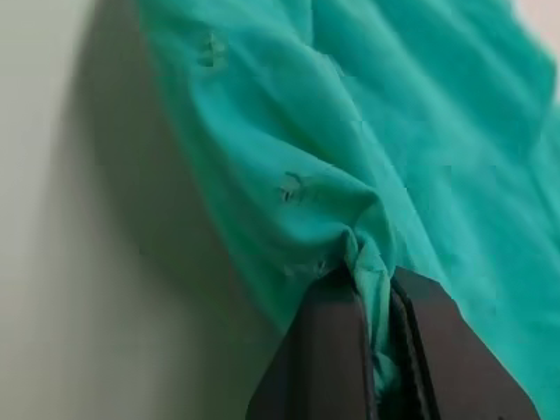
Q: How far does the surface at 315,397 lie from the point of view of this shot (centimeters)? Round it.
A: Roughly 6 centimeters from the viewpoint.
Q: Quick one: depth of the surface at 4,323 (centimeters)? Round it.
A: 11 centimeters.
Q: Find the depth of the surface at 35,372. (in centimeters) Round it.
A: I'd estimate 11 centimeters.
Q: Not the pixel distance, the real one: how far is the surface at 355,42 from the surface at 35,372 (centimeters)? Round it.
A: It's about 13 centimeters.
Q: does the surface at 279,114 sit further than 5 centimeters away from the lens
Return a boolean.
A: true
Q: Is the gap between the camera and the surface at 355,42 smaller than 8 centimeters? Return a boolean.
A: false
